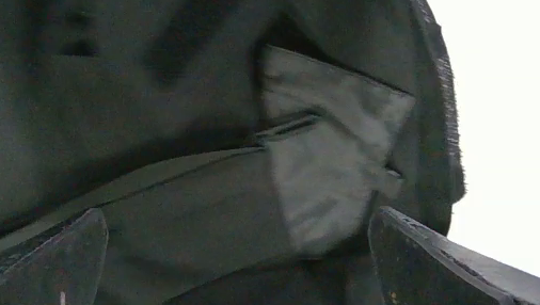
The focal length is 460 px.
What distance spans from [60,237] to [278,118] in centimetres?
12.4

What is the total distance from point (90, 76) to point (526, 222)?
0.271 metres

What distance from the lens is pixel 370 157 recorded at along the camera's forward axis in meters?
0.229

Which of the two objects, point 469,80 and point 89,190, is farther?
point 469,80

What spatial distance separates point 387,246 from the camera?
13.5cm

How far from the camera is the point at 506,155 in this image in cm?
28.1

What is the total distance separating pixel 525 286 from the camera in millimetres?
86

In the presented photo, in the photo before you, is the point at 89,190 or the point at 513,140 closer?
the point at 89,190

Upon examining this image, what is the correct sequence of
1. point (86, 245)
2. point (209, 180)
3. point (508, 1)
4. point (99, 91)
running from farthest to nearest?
point (508, 1)
point (209, 180)
point (99, 91)
point (86, 245)

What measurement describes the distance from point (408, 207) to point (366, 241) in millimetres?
27

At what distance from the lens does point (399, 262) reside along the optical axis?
12.6 cm

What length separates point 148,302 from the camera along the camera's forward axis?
23.0cm

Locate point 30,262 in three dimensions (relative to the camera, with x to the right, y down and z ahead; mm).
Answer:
(-51, 23, 94)

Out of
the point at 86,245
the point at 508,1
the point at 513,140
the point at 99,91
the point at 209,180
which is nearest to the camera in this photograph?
the point at 86,245

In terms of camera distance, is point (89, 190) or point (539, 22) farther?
point (539, 22)

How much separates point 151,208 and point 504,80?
204 mm

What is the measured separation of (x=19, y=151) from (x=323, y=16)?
0.472 feet

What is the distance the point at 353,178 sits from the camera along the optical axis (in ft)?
0.757

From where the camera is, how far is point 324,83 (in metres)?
0.215

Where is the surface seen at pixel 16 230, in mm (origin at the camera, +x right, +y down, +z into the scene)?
(-116, 36, 202)

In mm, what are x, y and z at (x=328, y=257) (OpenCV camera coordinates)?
(29, 54, 237)

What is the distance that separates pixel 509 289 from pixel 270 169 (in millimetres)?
145

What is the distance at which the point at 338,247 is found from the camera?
0.236 meters
